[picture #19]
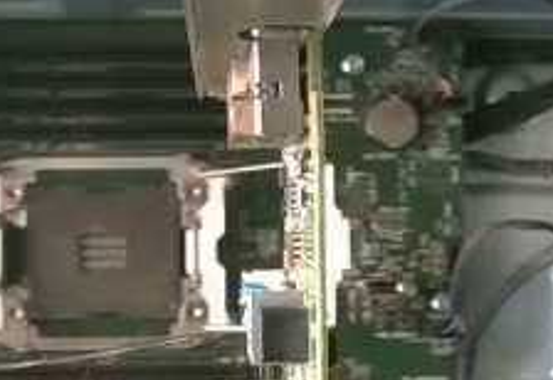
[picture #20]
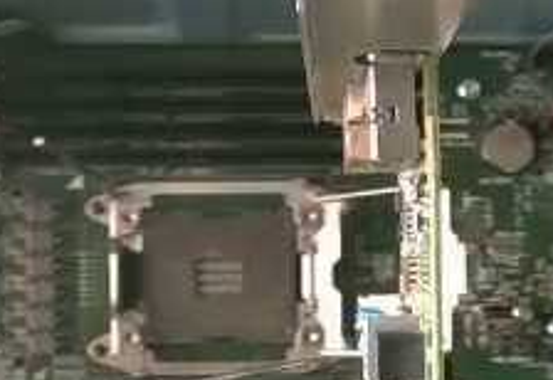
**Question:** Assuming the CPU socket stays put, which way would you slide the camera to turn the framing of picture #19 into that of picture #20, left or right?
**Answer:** left

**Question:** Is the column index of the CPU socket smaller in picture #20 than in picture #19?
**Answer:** no

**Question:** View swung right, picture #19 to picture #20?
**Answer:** no

